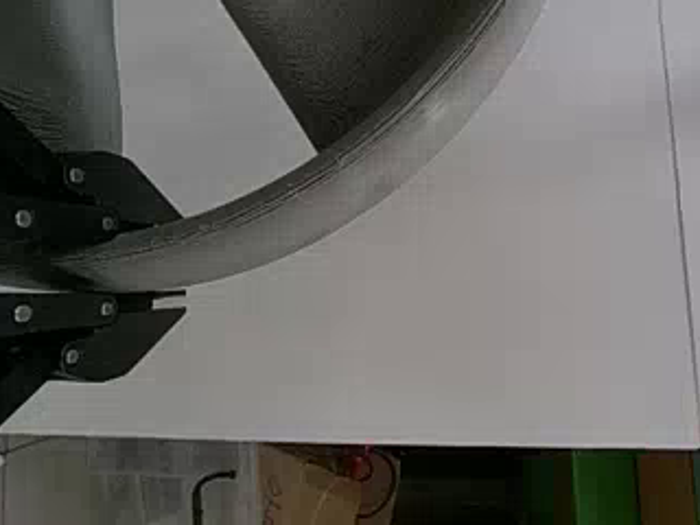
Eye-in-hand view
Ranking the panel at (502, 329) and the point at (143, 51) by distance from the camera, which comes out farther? the point at (143, 51)
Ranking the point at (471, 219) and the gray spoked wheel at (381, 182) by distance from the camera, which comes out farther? the point at (471, 219)
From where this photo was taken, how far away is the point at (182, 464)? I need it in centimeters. 77.8 cm
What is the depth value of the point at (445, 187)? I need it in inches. 15.3 in
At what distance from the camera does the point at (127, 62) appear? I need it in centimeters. 47.2 cm
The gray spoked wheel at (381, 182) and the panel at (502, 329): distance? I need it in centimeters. 28.6 cm
